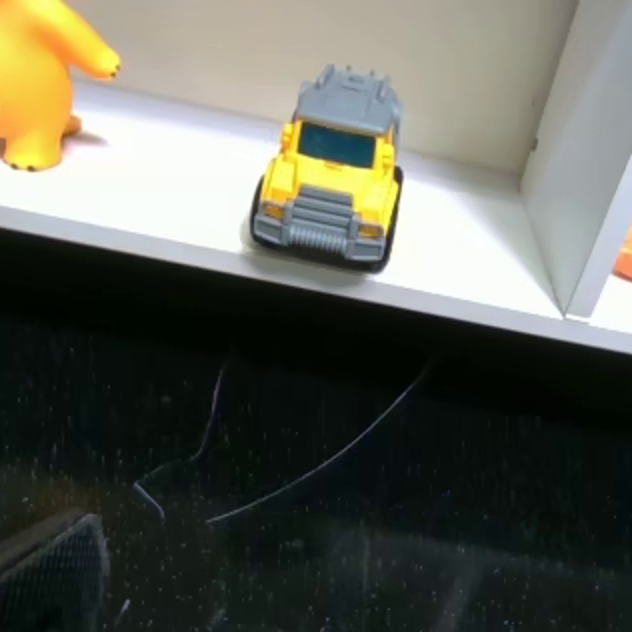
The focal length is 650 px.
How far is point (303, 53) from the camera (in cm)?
42.0
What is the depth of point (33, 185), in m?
0.303
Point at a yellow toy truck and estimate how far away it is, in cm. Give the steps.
Location: (325, 203)
Endpoints: (278, 152), (401, 179)
Size in pixels = √((401 − 278)² + (179 − 152)²) = 126 px
Actual size ≈ 5.3 cm
Distance = focal length × actual size / size in pixels = 650 × 5.3 / 126 = 27.3 cm
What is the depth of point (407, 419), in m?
0.372
